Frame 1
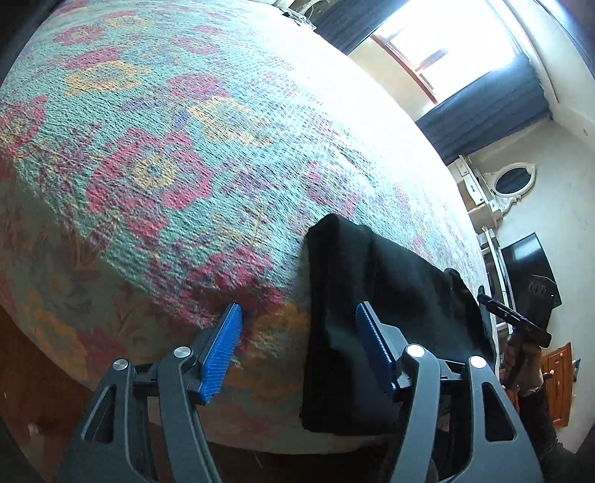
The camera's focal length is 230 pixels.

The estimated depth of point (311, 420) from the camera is 0.10 metres.
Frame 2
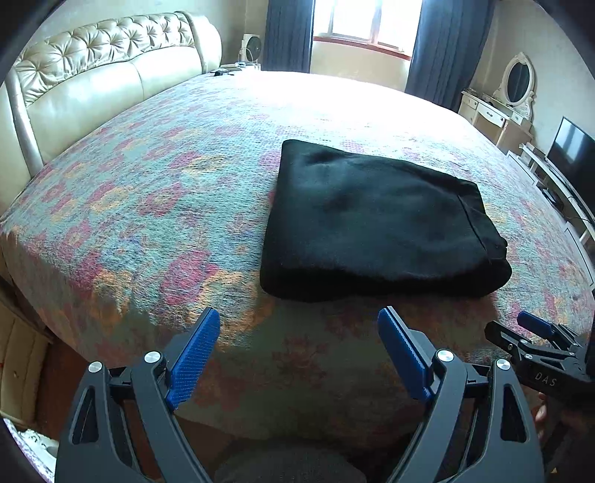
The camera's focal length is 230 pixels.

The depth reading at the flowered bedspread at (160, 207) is 0.28 metres.
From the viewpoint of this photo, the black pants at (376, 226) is 0.21 metres away.
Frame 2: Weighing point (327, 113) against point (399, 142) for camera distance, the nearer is point (399, 142).
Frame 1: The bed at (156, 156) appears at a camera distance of 0.11 metres.
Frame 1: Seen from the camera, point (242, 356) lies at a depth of 0.10 metres.
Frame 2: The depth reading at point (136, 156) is 0.40 metres.
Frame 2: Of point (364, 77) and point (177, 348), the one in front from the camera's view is point (177, 348).
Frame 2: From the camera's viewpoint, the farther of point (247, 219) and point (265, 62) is point (265, 62).
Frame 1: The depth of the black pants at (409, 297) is 0.19 metres.
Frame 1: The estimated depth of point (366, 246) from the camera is 0.18 metres.
